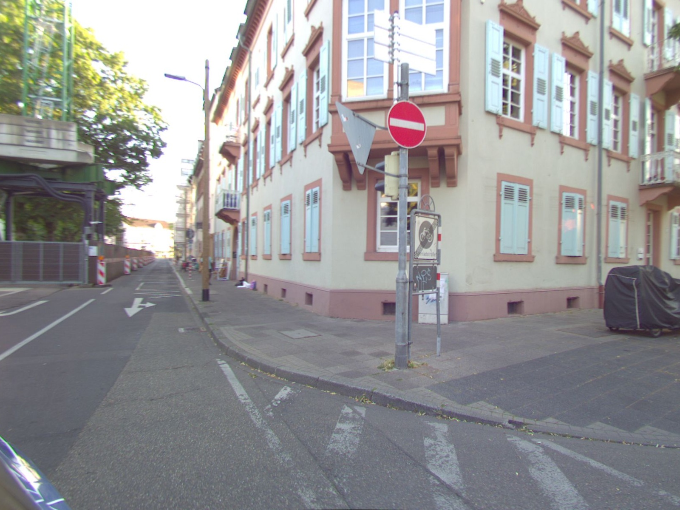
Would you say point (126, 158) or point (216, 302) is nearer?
point (216, 302)

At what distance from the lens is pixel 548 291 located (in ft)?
33.7

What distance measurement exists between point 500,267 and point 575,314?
2748 millimetres

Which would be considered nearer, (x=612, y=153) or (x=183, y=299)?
(x=612, y=153)

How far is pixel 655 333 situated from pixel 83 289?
21.2 meters

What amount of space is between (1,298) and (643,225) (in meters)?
21.2

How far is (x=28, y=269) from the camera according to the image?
19.5 metres

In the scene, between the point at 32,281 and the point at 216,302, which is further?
the point at 32,281

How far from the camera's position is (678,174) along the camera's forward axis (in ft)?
41.0

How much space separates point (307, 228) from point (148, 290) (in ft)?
38.8

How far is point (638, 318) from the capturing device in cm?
728

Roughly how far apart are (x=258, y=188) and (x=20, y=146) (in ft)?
49.6

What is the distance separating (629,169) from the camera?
12.6 meters

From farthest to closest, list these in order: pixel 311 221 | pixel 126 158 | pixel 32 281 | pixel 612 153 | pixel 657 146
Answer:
pixel 126 158 → pixel 32 281 → pixel 657 146 → pixel 612 153 → pixel 311 221

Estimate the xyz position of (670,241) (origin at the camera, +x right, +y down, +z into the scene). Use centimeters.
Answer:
(1152, -45, 1433)

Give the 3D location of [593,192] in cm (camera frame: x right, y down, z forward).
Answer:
(705, -168, 1153)

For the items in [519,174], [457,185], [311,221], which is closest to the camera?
[457,185]

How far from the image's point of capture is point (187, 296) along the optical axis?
16523mm

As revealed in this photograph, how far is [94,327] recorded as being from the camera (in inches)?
368

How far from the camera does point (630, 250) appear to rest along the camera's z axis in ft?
41.7

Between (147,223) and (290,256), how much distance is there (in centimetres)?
4001

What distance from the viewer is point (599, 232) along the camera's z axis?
1148 cm

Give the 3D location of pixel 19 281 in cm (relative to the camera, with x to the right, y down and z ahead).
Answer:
(-1416, 114, 1937)
